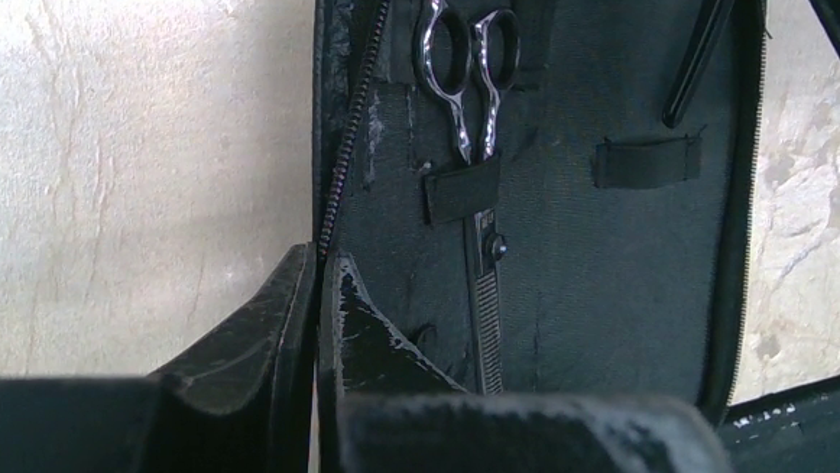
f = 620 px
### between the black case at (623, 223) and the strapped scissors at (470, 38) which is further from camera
black case

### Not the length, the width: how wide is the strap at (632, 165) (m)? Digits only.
0.018

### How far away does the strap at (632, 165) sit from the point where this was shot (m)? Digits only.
0.233

